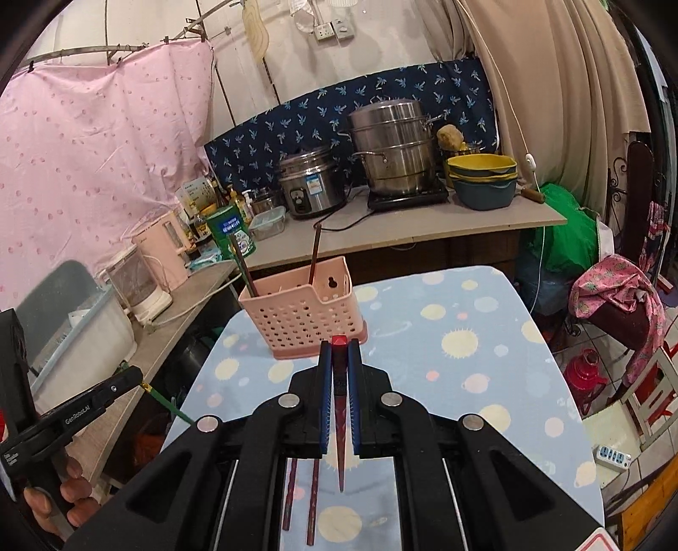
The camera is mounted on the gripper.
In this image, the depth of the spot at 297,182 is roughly 36.6 in.
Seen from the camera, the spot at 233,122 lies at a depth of 45.3 in.
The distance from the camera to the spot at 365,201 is 40.6 in.
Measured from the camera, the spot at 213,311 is 35.1 in away.
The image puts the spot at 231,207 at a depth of 32.0 in.
